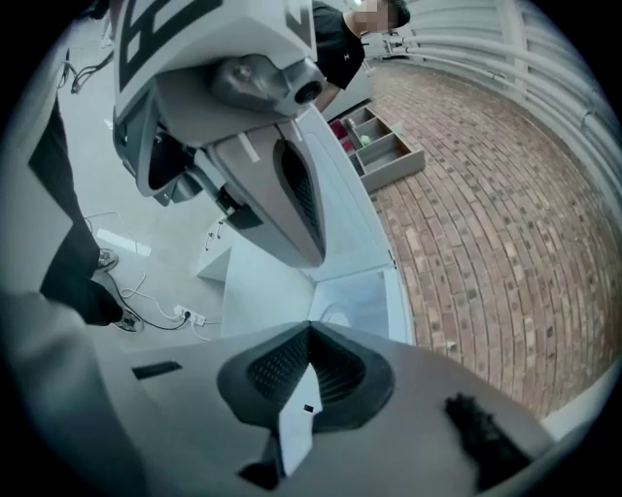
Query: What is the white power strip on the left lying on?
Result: The pale floor
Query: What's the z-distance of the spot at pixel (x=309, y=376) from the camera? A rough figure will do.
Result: 26 centimetres
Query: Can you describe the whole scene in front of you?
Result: It is a wide fisheye view of an indoor space with a large brick-patterned surface on the right and a pale floor with cables on the left. Grey and white robot parts fill much of the foreground, with a white surface between them. A person in a black top is near the top, close to a grey divided tray, and someone else's dark-clothed legs are at the left.
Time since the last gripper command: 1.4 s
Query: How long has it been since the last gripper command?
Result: It has been 1.4 s since the last gripper command.
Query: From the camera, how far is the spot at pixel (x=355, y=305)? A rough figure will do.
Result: 51 centimetres
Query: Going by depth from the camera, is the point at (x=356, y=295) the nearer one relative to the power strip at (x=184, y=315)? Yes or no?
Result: yes
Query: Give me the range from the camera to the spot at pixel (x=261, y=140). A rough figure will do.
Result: 7 centimetres
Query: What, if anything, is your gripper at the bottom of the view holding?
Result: It appears to be holding a flat white piece with a small black mark on it.
